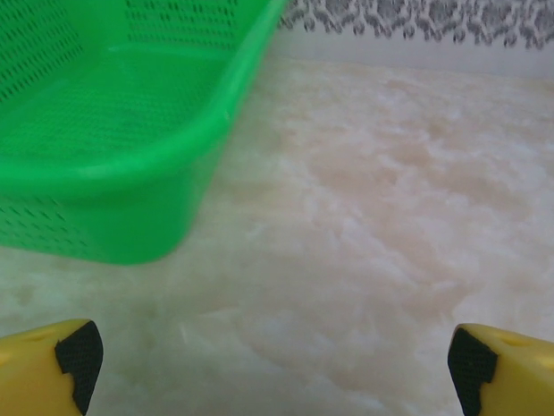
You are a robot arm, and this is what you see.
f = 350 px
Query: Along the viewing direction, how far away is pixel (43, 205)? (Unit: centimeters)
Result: 14.3 cm
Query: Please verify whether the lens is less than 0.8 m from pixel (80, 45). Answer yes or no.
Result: Yes
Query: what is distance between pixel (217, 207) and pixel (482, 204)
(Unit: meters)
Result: 0.195 m
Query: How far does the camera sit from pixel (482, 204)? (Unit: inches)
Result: 10.3 in
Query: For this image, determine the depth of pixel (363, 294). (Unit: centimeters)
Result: 19.9 cm
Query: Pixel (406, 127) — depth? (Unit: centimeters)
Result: 33.9 cm
